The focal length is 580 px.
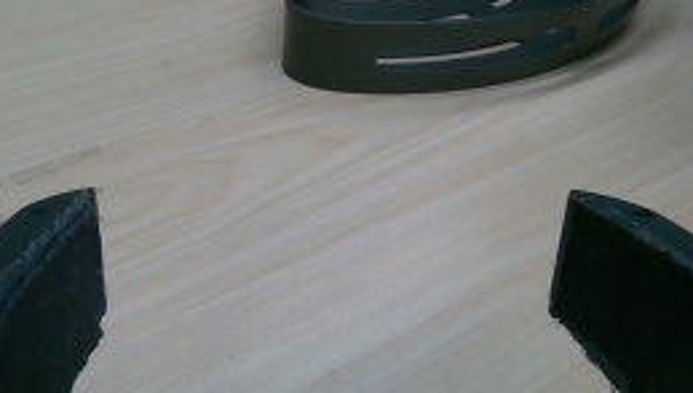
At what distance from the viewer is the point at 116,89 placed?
0.295 metres

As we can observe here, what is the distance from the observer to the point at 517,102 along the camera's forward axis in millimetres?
312

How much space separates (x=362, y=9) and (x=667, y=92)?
0.584ft

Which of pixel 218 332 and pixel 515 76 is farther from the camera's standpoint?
pixel 515 76

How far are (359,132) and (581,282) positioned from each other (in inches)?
7.67

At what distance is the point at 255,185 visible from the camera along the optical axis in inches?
9.96

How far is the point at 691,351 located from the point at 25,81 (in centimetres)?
31.7

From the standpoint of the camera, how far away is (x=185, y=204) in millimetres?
242

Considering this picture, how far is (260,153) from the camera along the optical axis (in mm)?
269

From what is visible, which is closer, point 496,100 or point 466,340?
point 466,340

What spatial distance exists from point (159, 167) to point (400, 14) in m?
0.193

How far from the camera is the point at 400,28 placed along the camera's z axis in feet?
0.953

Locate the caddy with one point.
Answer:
(461, 12)

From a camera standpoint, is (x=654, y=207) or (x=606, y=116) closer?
(x=654, y=207)

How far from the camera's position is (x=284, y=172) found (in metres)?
0.261

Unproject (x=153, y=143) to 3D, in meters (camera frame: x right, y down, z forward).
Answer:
(-0.092, -0.025, 0.268)

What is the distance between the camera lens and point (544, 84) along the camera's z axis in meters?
0.326

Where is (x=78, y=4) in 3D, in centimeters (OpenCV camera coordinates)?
(-17.4, -12.6, 35.8)
